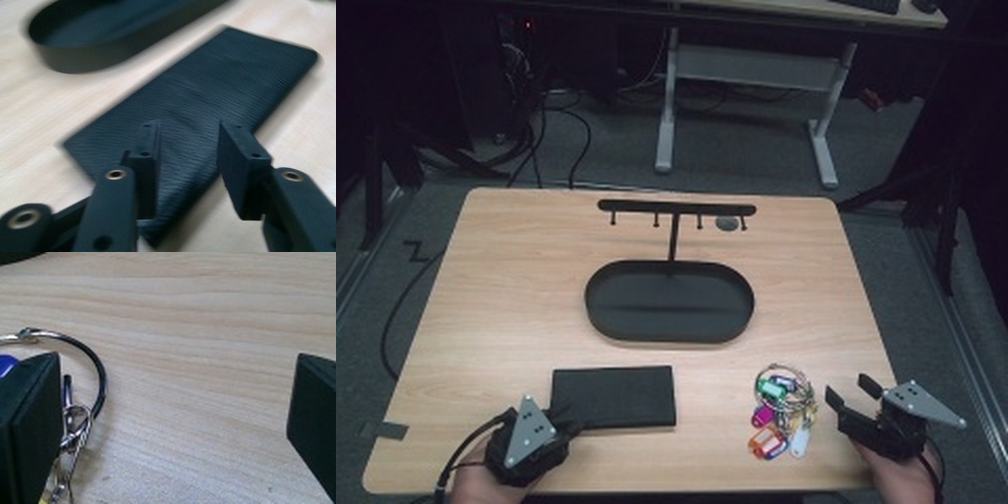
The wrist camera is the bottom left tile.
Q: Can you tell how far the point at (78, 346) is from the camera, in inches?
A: Roughly 7.2 inches from the viewpoint.
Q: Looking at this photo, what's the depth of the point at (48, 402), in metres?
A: The point at (48, 402) sits about 0.090 metres away.
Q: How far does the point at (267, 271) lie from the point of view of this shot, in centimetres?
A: About 23.2 centimetres from the camera.
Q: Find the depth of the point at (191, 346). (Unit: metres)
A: That's 0.191 metres.
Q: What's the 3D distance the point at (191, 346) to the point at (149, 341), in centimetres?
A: About 2.1 centimetres apart.
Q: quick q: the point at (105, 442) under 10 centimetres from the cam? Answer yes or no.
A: No
